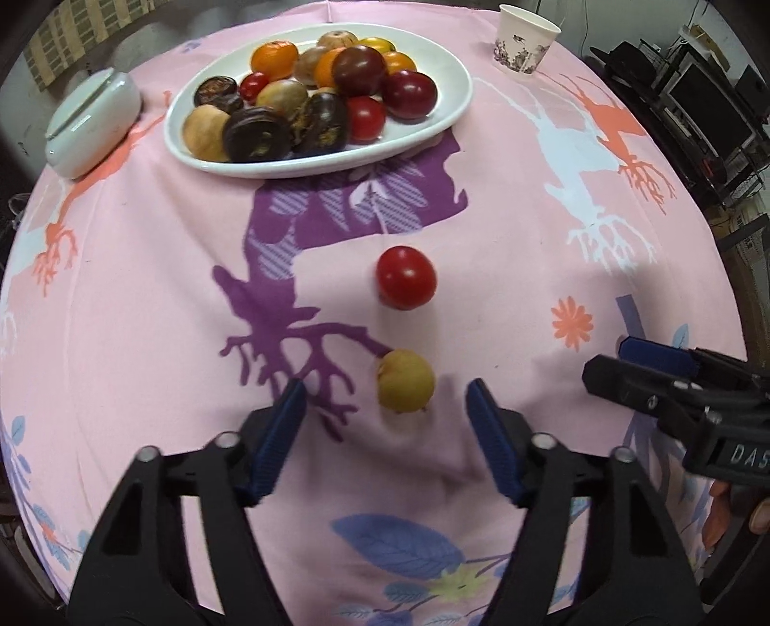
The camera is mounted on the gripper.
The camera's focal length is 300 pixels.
Prompt: The bench at pixel (145,289) is how far from the camera? (in cm)
Response: 14.2 centimeters.

Prompt: hey which is further back, the white plate at pixel (462,87) or the red tomato at pixel (405,278)
Response: The white plate.

Prompt: The small yellow fruit at pixel (405,382) — how wide is it in reality? (in cm)
Response: 2.5 centimeters.

